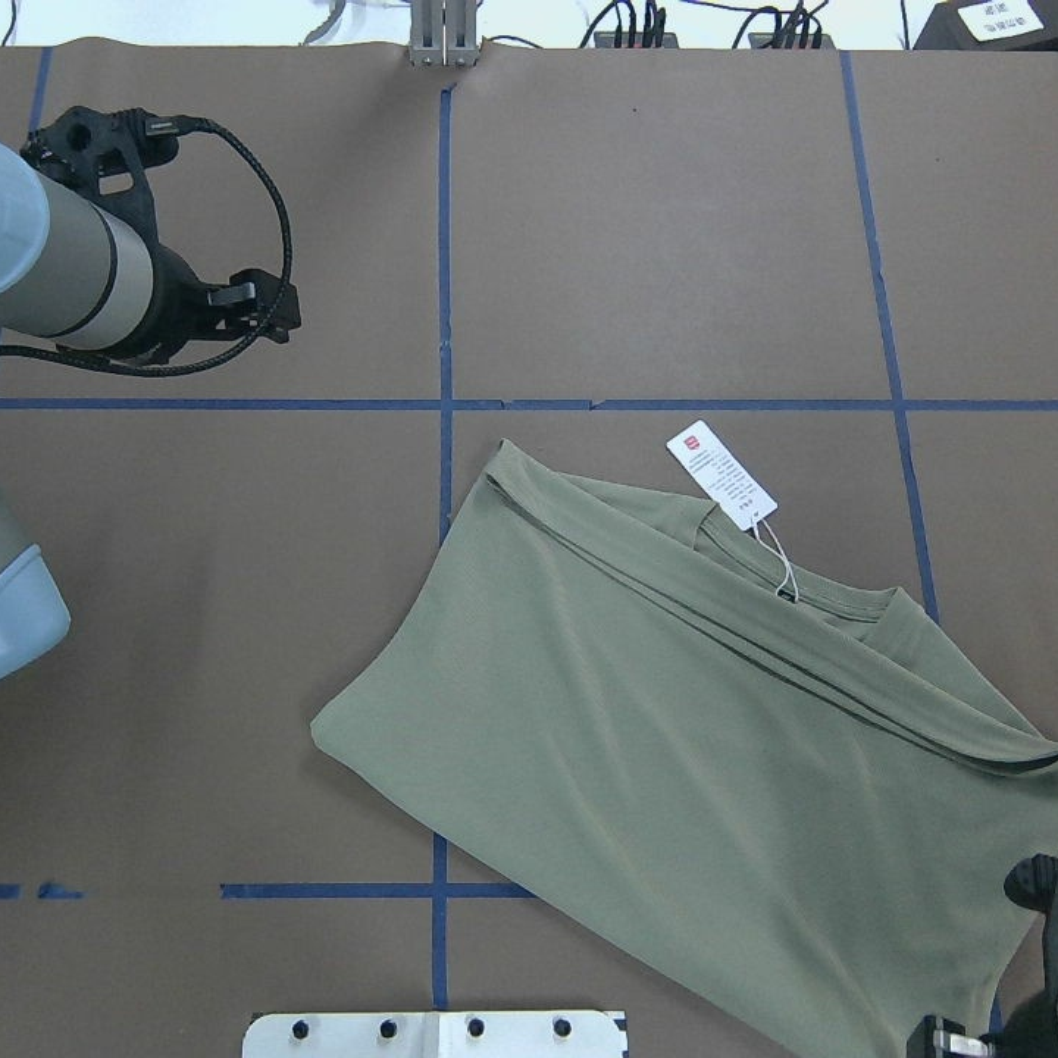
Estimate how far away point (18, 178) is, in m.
0.443
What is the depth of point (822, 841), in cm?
76.5
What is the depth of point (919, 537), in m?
0.858
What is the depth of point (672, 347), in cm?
92.4
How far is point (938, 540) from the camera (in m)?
0.858
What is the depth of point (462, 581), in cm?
82.8
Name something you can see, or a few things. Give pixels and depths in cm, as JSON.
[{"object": "aluminium frame post", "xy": [443, 33], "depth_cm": 99.4}]
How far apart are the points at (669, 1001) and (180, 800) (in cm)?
38.8
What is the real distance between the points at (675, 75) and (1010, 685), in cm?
65.7
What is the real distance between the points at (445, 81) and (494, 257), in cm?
20.9
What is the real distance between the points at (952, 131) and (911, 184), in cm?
8.9
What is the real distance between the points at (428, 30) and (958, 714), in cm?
77.7
